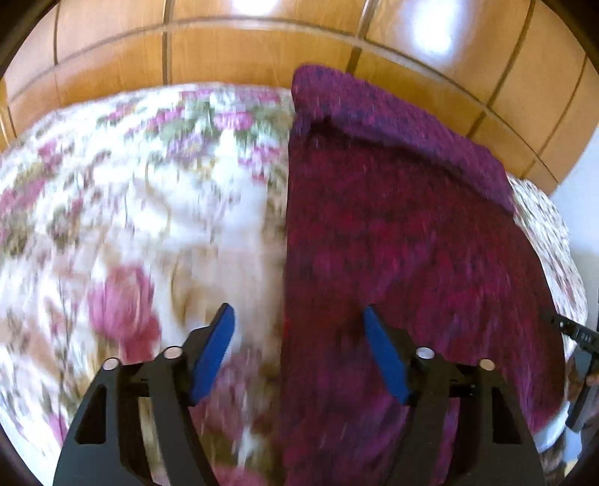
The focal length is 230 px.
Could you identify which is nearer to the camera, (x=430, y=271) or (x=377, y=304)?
(x=377, y=304)

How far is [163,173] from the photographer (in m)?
0.18

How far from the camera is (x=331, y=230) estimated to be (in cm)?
15.5

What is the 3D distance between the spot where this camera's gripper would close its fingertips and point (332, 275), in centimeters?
2.8

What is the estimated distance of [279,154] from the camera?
0.744 feet

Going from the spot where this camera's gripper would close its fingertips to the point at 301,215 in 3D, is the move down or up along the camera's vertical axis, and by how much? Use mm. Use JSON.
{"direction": "up", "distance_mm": 58}

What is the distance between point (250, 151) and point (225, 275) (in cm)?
14.3

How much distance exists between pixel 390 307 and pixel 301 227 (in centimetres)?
7.8

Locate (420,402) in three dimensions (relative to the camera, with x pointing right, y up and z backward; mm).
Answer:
(36, -46, -50)

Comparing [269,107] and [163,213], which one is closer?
[163,213]

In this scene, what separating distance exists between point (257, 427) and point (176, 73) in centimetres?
57.2

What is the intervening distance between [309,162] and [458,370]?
0.620ft

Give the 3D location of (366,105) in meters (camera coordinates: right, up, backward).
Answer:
(0.081, 0.173, -0.230)

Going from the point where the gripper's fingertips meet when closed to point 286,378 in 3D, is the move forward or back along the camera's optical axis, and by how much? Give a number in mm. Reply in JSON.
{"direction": "back", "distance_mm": 30}

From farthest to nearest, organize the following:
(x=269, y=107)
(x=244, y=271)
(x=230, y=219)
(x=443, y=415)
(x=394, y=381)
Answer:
(x=269, y=107) → (x=230, y=219) → (x=244, y=271) → (x=394, y=381) → (x=443, y=415)

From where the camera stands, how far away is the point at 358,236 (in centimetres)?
15.6

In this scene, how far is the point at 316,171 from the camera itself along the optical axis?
7.53 inches

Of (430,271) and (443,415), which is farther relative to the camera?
(430,271)

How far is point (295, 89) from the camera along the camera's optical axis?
0.825ft

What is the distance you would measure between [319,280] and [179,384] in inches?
3.65

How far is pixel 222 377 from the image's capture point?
0.10 m

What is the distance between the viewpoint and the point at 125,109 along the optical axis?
0.23m

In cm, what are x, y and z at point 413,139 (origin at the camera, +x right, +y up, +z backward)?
(13.2, 12.7, -22.2)

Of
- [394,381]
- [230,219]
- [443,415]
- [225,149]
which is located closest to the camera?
[443,415]

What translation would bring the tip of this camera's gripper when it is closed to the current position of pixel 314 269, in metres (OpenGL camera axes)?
(0.010, 0.023, -0.005)

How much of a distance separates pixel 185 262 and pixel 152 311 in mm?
40

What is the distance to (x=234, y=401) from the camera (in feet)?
0.32
